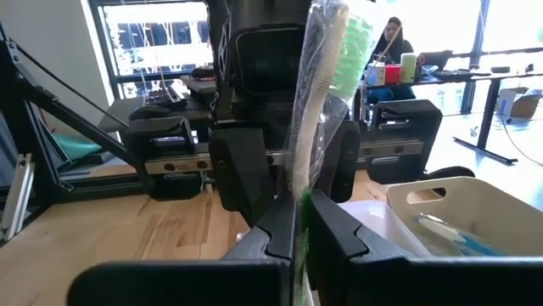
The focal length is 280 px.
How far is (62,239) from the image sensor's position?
0.428 m

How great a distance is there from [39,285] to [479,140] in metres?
3.454

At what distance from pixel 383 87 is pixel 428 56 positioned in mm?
531

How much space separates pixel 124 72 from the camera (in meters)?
3.196

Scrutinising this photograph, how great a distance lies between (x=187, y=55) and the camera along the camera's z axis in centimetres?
324.6

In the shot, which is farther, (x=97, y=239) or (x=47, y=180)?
(x=47, y=180)

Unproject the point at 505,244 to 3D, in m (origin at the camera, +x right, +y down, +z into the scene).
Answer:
(0.273, 0.110, 0.325)

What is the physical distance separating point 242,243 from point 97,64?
353.0 centimetres

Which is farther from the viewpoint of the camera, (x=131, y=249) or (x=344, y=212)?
(x=131, y=249)

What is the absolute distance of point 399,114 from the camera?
0.156m

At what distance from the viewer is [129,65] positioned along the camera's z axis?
318.6cm

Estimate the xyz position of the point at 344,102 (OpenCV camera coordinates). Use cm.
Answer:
(2.6, -1.9, 10.5)

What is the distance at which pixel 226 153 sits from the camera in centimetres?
14.6

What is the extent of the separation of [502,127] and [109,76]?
4.706m

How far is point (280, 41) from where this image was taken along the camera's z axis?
0.147m

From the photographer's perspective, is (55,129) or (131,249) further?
(55,129)

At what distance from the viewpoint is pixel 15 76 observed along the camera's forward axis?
0.447m
